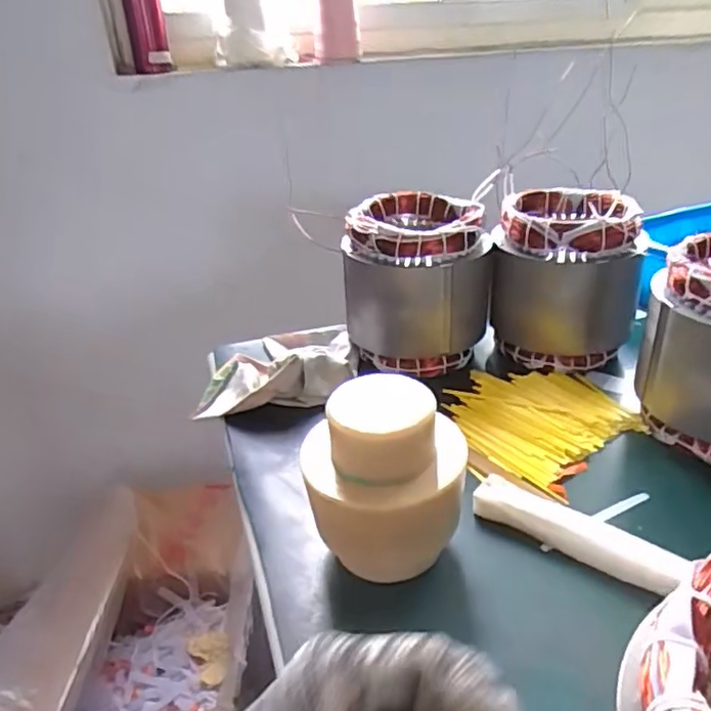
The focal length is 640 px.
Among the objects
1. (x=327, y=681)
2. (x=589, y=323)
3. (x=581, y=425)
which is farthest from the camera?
(x=589, y=323)

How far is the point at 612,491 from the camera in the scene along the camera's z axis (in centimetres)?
50.4

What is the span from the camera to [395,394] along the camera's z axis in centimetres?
41.8

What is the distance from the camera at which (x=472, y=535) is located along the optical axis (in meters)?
0.493

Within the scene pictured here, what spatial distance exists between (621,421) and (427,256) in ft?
0.782

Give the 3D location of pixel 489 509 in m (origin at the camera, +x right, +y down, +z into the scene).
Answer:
(0.103, 0.119, 0.484)

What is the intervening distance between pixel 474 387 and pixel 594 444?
134 mm

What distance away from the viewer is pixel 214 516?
1.108 meters

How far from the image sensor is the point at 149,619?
1.075 meters

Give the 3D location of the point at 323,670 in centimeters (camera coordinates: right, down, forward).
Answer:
(-1.0, 10.1, 20.4)

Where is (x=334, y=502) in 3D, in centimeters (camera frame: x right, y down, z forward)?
(-1.3, 9.3, 39.9)

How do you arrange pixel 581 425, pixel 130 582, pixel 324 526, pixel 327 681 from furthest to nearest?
pixel 130 582
pixel 581 425
pixel 324 526
pixel 327 681

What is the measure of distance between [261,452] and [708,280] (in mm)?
400

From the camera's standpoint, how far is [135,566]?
1.079 metres

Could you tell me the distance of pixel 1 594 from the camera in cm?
131.9

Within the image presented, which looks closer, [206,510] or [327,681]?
[327,681]

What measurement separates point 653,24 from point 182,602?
4.506 ft

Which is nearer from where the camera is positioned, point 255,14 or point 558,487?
point 558,487

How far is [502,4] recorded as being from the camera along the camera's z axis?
1120 millimetres

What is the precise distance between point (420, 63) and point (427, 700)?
1.050 m

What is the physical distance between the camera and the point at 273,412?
2.074 ft

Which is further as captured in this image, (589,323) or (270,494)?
(589,323)

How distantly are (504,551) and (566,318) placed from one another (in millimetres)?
351
